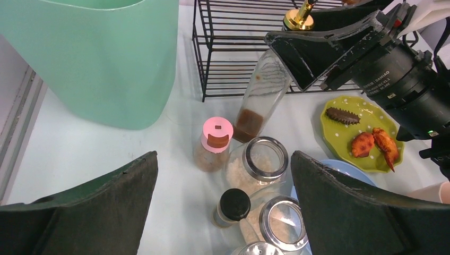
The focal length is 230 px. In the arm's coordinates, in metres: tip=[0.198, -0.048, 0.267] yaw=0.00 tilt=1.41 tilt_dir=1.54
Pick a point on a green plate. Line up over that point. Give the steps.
Green plate: pixel (339, 133)
Spot straight below the gripper: (200, 221)
Error right in the picture ~ 0.299 m
Error up in the picture ~ 0.188 m
Picture right, in the arm's axes = (cos(yaw), sin(yaw)) = (cos(0.00), sin(0.00)) = (1.000, 0.000)
Picture up, in the arm's axes = (-sin(yaw), cos(yaw)) = (0.000, 1.000)
Move = error right * picture right + error up * picture up = 0.299 * (1.000, 0.000) + 0.188 * (0.000, 1.000) = (0.299, 0.188) m
New position = tip + move = (0.198, -0.048) + (0.299, 0.188) = (0.497, 0.140) m
Length of the move = sqrt(0.299**2 + 0.188**2) = 0.353 m
Lined up before the move (within 0.02 m)? 0.353 >= 0.02, so no
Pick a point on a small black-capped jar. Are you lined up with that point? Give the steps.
Small black-capped jar: pixel (232, 210)
Spot straight below the gripper: (200, 221)
Error right in the picture ~ 0.035 m
Error up in the picture ~ -0.001 m
Picture right, in the arm's axes = (cos(yaw), sin(yaw)) = (cos(0.00), sin(0.00)) = (1.000, 0.000)
Picture up, in the arm's axes = (-sin(yaw), cos(yaw)) = (0.000, 1.000)
Move = error right * picture right + error up * picture up = 0.035 * (1.000, 0.000) + (-0.001) * (0.000, 1.000) = (0.035, -0.001) m
New position = tip + move = (0.198, -0.048) + (0.035, -0.001) = (0.233, -0.049) m
Length of the move = sqrt(0.035**2 + (-0.001)**2) = 0.035 m
Lined up (within 0.02 m)? 0.035 >= 0.02, so no
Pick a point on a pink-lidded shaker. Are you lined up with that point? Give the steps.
Pink-lidded shaker: pixel (211, 150)
Spot straight below the gripper: (200, 221)
Error right in the picture ~ 0.008 m
Error up in the picture ~ 0.092 m
Picture right, in the arm's axes = (cos(yaw), sin(yaw)) = (cos(0.00), sin(0.00)) = (1.000, 0.000)
Picture up, in the arm's axes = (-sin(yaw), cos(yaw)) = (0.000, 1.000)
Move = error right * picture right + error up * picture up = 0.008 * (1.000, 0.000) + 0.092 * (0.000, 1.000) = (0.008, 0.092) m
New position = tip + move = (0.198, -0.048) + (0.008, 0.092) = (0.206, 0.044) m
Length of the move = sqrt(0.008**2 + 0.092**2) = 0.092 m
Lined up (within 0.02 m)? 0.092 >= 0.02, so no
